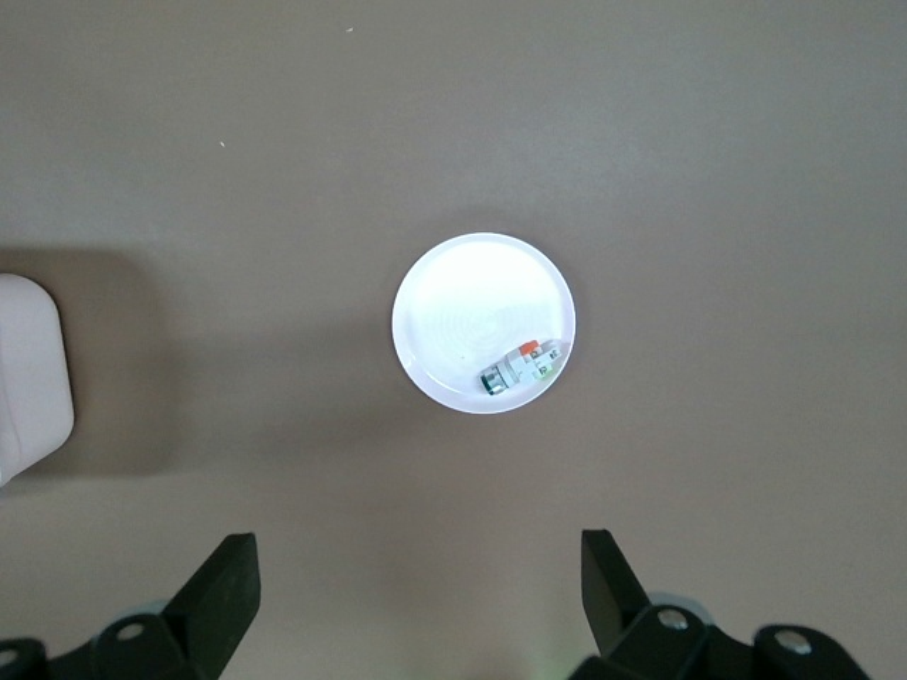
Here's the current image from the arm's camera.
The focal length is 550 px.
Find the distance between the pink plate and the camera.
0.544 meters.

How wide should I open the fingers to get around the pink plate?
0.179 meters.

